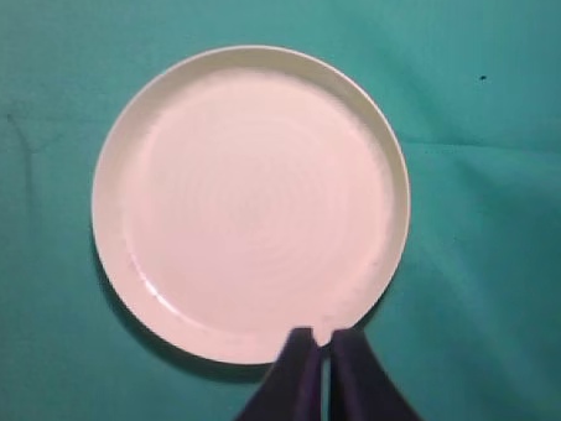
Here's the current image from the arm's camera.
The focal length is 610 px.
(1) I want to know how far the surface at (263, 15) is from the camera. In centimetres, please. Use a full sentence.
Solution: The surface at (263, 15) is at a depth of 41 centimetres.
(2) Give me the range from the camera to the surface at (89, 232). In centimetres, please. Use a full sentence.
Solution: The surface at (89, 232) appears at a camera distance of 41 centimetres.
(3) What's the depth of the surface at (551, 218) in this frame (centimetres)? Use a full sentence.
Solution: The surface at (551, 218) has a depth from the camera of 38 centimetres.
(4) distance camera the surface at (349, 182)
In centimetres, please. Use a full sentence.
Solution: In camera coordinates, the surface at (349, 182) has a depth of 39 centimetres.
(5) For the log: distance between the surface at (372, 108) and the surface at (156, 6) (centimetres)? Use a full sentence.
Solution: As the crow flies, the surface at (372, 108) to the surface at (156, 6) is 17 centimetres.
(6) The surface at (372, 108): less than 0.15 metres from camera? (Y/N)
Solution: N
